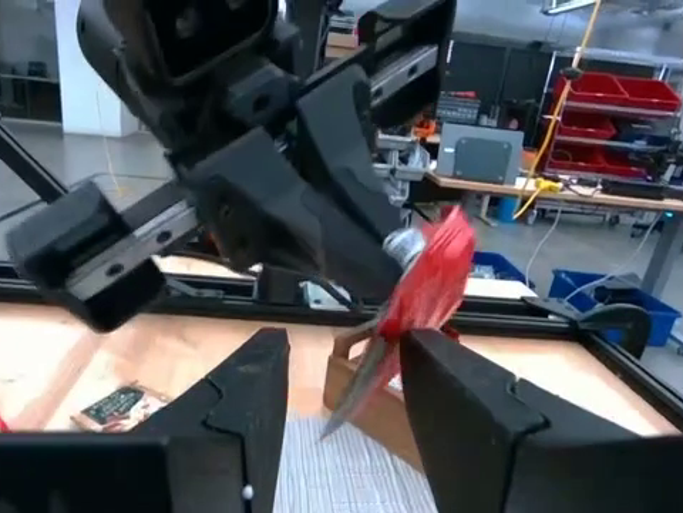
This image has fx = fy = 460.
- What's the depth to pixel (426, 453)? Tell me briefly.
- The camera sees pixel (426, 453) at a depth of 9.1 cm.
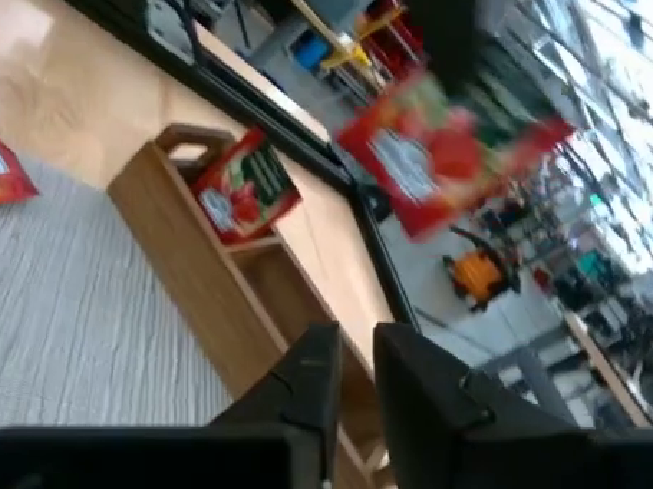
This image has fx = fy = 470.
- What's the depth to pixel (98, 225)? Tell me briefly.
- The camera sees pixel (98, 225) at a depth of 26.9 cm.
